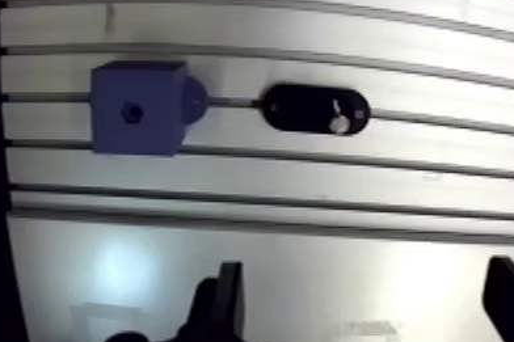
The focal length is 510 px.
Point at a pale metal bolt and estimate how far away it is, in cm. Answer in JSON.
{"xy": [338, 121], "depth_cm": 43.4}
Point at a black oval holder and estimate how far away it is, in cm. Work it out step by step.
Pixel: (312, 108)
Edge pixels: (258, 105), (369, 112)
Size in the image = sqrt((369 - 258)^2 + (112 - 105)^2) = 111 px
True size: about 10.7 cm
Depth = focal length * true size / size in the image = 510 * 10.7 / 111 = 49.2 cm
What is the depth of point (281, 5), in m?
0.449
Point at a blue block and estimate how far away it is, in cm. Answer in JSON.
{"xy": [137, 105], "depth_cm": 41.4}
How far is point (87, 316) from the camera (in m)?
0.554
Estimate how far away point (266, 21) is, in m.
0.449
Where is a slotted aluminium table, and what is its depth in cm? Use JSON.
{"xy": [447, 172], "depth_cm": 51.6}
